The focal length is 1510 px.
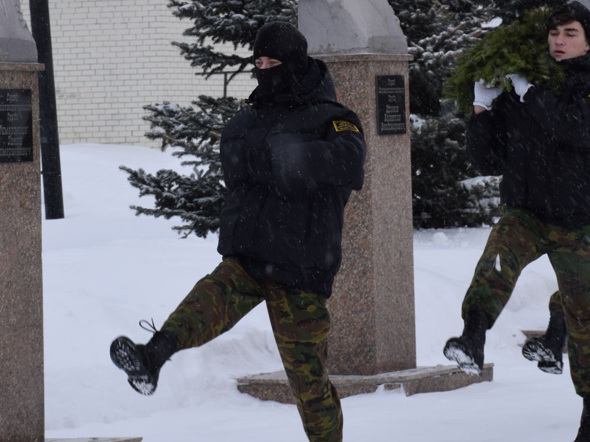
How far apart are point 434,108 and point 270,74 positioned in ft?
35.5

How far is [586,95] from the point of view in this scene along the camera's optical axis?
5992 mm

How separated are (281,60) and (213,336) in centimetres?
97

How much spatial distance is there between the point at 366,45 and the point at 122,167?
6.85 m

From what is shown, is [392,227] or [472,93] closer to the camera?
[472,93]

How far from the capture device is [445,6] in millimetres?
15222

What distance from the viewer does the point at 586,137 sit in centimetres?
596

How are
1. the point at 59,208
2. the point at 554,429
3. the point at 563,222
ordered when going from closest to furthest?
the point at 563,222, the point at 554,429, the point at 59,208

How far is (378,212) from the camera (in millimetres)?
8633

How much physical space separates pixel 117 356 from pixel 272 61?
1129 mm

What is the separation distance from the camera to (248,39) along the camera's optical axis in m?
14.6

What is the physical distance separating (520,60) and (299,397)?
1.82 metres

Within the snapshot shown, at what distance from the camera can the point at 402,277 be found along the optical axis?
348 inches

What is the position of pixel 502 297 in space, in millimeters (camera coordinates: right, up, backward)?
(845, -313, -6155)

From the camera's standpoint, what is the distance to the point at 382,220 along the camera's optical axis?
8.66m

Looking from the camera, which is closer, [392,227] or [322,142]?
[322,142]

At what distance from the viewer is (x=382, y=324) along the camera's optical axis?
869cm

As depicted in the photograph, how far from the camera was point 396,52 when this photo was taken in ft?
28.6

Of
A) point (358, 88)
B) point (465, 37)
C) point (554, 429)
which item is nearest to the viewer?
point (554, 429)

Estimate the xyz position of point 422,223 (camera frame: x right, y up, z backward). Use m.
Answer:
(1.33, -0.03, -15.82)

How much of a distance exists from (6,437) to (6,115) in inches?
55.7

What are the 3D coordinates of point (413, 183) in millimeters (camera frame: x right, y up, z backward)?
(1219, 380, -15489)

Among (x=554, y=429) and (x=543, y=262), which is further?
(x=543, y=262)
